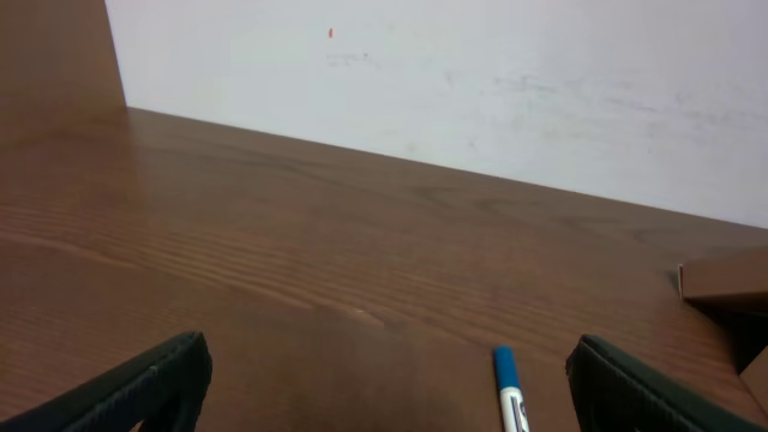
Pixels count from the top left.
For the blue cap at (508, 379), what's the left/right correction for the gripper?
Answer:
8.7 centimeters right
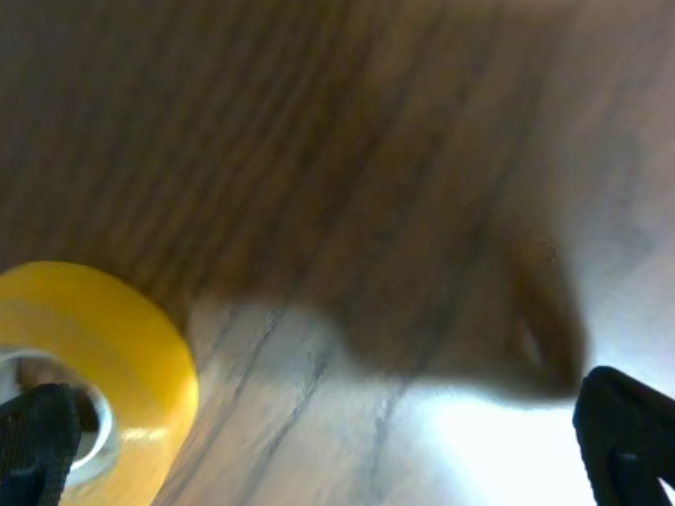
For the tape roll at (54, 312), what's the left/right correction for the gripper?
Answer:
4.5 centimeters left
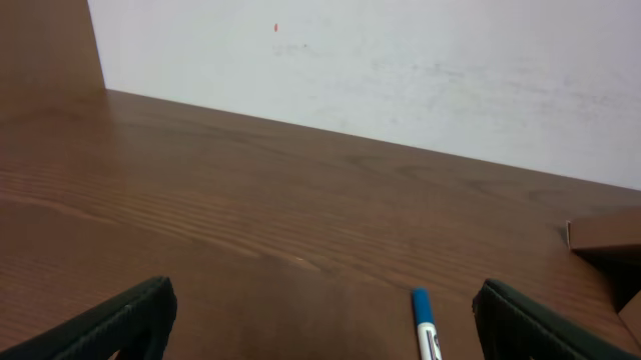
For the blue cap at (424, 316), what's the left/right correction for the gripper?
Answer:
8.7 centimeters right
